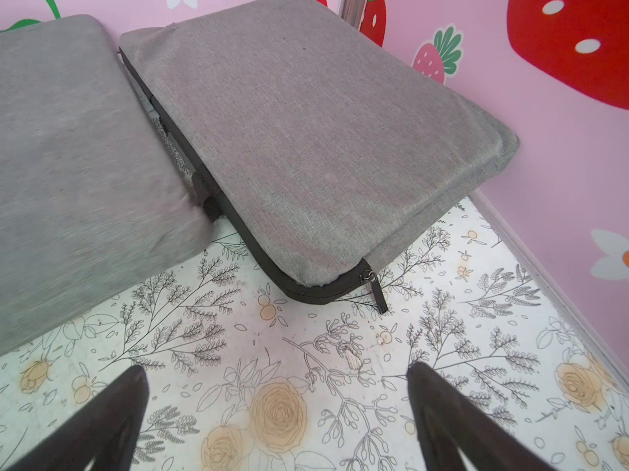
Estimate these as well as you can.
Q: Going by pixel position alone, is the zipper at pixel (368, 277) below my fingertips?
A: no
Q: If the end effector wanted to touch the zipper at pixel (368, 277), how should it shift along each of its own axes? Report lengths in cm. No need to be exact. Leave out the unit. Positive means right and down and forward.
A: +7, +4, +11
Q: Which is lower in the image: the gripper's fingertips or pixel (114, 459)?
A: pixel (114, 459)
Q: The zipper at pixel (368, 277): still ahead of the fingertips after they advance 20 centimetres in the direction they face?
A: no
